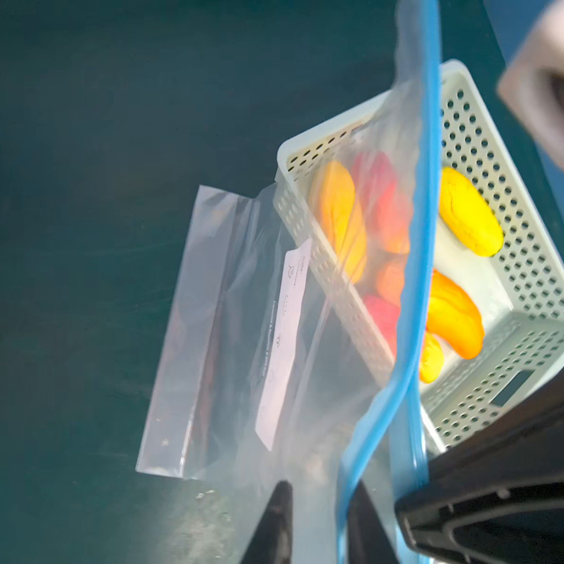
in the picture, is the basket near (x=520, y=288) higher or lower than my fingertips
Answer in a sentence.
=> The basket near (x=520, y=288) is higher in the picture.
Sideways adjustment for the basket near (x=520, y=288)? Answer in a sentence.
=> For the fingers to line up with the basket, the hand should shift 25.9 cm to the right.
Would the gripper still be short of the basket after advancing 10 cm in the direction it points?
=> Yes.
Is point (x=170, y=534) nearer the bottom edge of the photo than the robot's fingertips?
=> Yes.
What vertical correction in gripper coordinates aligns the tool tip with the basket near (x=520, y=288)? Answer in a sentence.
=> The gripper's vertical error to the basket near (x=520, y=288), expressed in its own frame, is 7.7 cm down.
